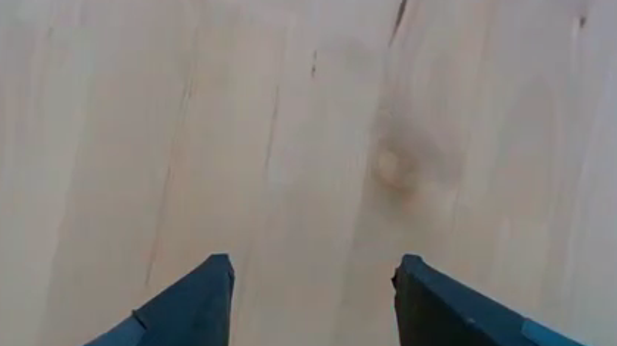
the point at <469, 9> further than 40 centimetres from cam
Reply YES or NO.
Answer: NO
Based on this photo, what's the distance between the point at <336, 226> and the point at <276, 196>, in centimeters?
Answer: 3.3 centimetres
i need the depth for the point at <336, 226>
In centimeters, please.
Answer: 23.7 centimetres
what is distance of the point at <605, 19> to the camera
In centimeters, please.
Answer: 26.9 centimetres
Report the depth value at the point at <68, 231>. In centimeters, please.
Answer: 22.1 centimetres
